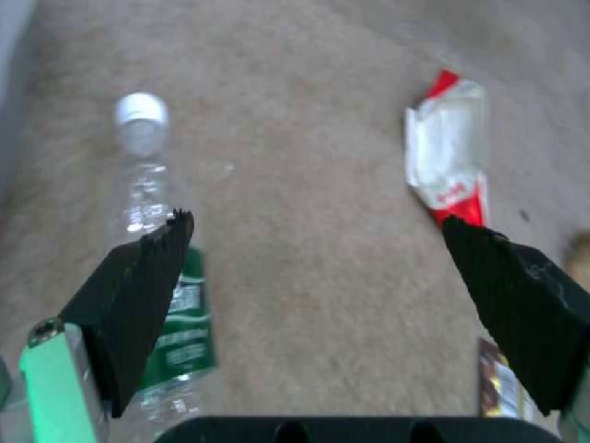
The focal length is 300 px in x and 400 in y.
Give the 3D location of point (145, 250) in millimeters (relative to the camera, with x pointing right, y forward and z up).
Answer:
(-44, 87, -6)

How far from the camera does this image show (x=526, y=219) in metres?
0.408

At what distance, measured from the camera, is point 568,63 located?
576mm

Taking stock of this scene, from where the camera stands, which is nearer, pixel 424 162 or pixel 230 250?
pixel 230 250

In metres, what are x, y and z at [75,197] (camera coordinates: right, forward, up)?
(-0.149, 0.202, 0.013)

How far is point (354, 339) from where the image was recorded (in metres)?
0.263

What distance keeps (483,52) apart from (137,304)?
550 millimetres

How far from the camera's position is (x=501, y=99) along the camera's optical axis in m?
0.452

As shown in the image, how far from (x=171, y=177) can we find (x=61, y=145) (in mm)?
72

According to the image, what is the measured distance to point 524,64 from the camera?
505 millimetres

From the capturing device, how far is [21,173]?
7.61 inches

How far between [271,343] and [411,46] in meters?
0.335

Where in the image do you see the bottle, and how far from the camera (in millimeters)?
(187, 323), 158 millimeters

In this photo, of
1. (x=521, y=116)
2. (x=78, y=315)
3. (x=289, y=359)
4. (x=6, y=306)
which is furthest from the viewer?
(x=521, y=116)

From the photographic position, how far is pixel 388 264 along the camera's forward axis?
0.296 m

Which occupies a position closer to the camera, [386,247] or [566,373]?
[566,373]

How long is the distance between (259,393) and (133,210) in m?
0.136

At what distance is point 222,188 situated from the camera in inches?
9.65

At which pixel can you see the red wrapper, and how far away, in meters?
[452, 154], 0.319 meters
